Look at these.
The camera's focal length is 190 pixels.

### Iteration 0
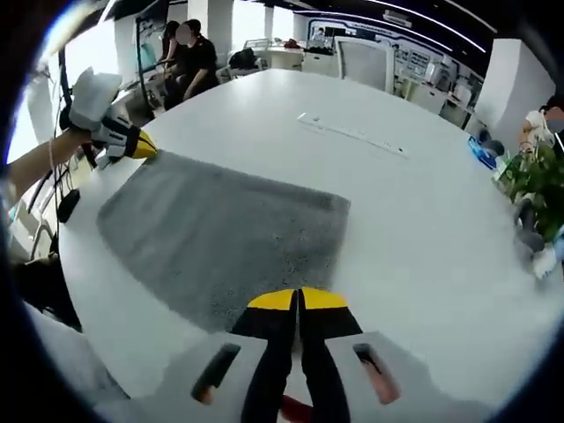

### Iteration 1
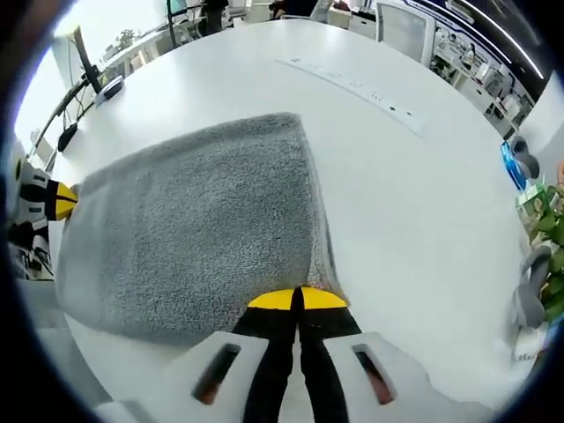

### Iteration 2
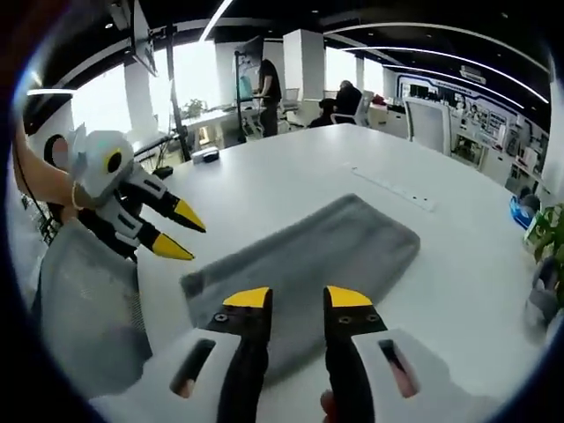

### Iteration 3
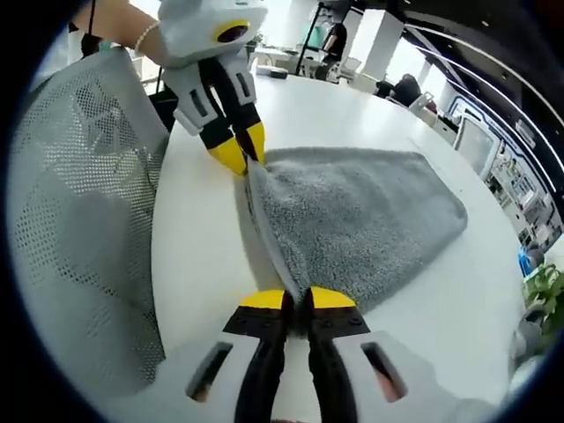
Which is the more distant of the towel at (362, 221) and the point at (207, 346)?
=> The towel at (362, 221).
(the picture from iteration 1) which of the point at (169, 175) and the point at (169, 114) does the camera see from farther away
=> The point at (169, 114).
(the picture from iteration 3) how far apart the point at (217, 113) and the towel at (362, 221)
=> 16.8 centimeters.
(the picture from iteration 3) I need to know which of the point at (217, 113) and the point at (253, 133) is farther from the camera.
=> The point at (253, 133).
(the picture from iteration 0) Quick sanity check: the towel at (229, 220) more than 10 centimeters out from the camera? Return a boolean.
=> True
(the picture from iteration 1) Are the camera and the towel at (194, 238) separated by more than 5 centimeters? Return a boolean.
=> True
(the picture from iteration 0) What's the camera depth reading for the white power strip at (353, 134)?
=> 35.9 centimeters.
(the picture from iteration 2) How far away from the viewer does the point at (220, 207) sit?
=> 38.9 centimeters.
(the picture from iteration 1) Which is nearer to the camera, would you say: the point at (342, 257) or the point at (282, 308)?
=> The point at (282, 308).
